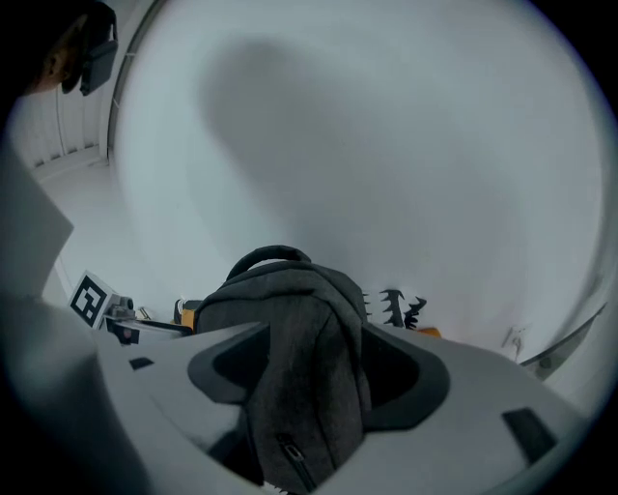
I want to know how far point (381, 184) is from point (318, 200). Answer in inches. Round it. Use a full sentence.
distance from point (381, 184) to point (318, 200) is roughly 4in

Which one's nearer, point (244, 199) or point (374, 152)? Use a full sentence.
Between point (244, 199) and point (374, 152), the lens is nearest to point (374, 152).

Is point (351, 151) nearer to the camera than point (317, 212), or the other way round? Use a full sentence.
The nearer to the camera, of point (317, 212) and point (351, 151), is point (351, 151).

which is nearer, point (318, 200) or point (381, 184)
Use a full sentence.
Of point (318, 200) and point (381, 184), the shallower in depth is point (381, 184).

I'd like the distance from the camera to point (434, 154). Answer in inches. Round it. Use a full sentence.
Looking through the camera, point (434, 154) is about 5in away.

